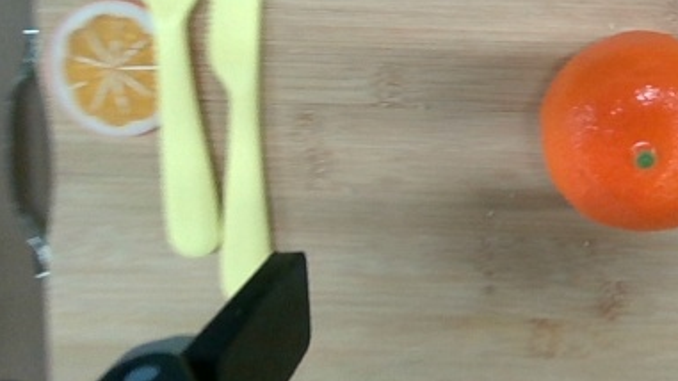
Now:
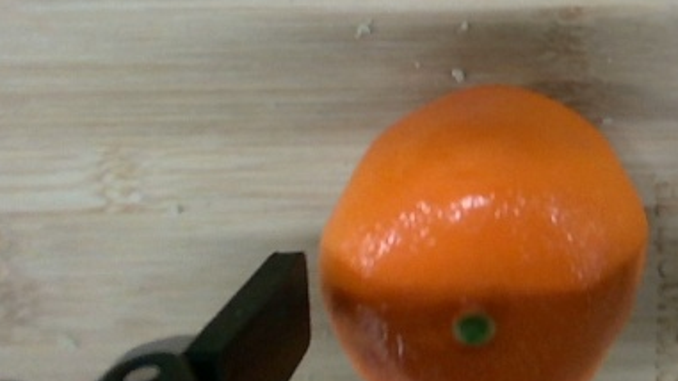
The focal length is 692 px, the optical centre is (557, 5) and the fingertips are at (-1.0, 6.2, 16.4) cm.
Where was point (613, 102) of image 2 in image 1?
out of view
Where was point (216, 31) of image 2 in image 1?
out of view
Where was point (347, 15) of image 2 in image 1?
out of view
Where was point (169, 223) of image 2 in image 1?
[419, 116]
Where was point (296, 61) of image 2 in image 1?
[508, 13]
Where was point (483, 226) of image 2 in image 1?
[651, 102]
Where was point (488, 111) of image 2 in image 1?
[645, 42]
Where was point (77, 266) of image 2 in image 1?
[358, 141]
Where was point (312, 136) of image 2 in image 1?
[514, 63]
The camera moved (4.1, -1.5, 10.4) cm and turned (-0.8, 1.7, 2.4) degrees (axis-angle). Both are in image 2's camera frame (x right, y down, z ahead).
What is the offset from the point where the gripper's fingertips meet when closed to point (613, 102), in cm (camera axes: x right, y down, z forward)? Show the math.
Same point in image 1: out of view, so can't triangulate
Depth ≈ 19.0 cm
Right of the camera = (x − centre x) × depth / focal length = (613 − 557) × 19.0 / 692 = 1.5 cm
Down from the camera = (y − centre y) × depth / focal length = (102 − 5) × 19.0 / 692 = 2.7 cm
Offset = (right, down, depth) − fingertips = (1.5, 2.7, 19.0) − (-1.0, 6.2, 16.4) = (2.5, -3.5, 2.6) cm
Between the fingers? no
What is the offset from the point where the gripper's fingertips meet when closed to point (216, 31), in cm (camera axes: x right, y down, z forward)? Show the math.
Same point in image 1: out of view, so can't triangulate
Depth ≈ 18.4 cm
Right of the camera = (x − centre x) × depth / focal length = (216 − 557) × 18.4 / 692 = -9.1 cm
Down from the camera = (y − centre y) × depth / focal length = (31 − 5) × 18.4 / 692 = 0.7 cm
Offset = (right, down, depth) − fingertips = (-9.1, 0.7, 18.4) − (-1.0, 6.2, 16.4) = (-8.1, -5.5, 2.0) cm
Between the fingers? no
